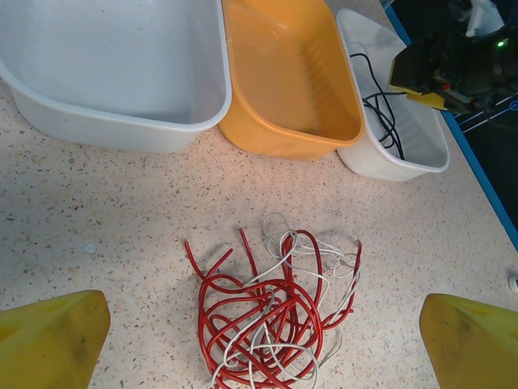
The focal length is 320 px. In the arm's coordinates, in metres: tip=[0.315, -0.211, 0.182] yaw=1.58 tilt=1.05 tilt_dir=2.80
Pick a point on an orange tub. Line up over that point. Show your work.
Orange tub: pixel (295, 109)
Going straight down, the gripper lands at: (142, 335)
Offset right in the picture ≈ 0.138 m
Offset up in the picture ≈ 0.265 m
Picture right, in the arm's axes = (cos(yaw), sin(yaw)) = (cos(1.58), sin(1.58)) = (-0.009, 1.000)
Picture up, in the arm's axes = (-sin(yaw), cos(yaw)) = (-1.000, -0.009)
Move = offset right × picture right + offset up × picture up = 0.138 × (-0.009, 1.000) + 0.265 × (-1.000, -0.009) = (-0.266, 0.136) m
New position = tip + move = (0.315, -0.211) + (-0.266, 0.136) = (0.049, -0.075) m
Distance to move = √((-0.266)² + 0.136²) = 0.299 m
Already lined up (within 0.02 m)? 0.299 ≥ 0.02, so no
